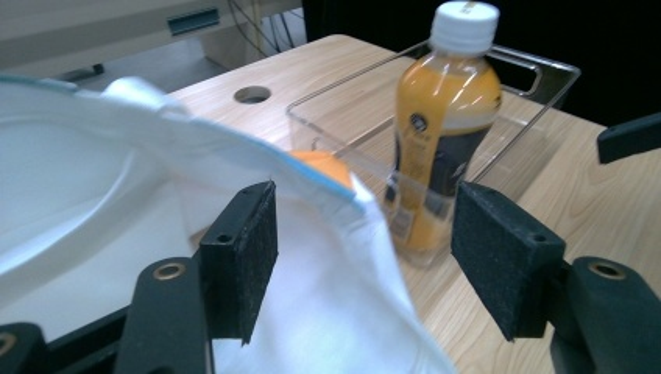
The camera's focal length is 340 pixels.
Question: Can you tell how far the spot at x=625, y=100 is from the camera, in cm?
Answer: 101.0 centimetres.

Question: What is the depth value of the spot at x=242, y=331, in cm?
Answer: 7.2 centimetres.

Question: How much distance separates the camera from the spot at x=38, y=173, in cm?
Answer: 18.1 centimetres.

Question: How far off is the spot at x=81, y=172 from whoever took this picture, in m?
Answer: 0.189 metres.

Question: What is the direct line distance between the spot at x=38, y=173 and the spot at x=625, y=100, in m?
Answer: 1.358 metres.

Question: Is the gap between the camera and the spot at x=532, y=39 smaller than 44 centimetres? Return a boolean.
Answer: False

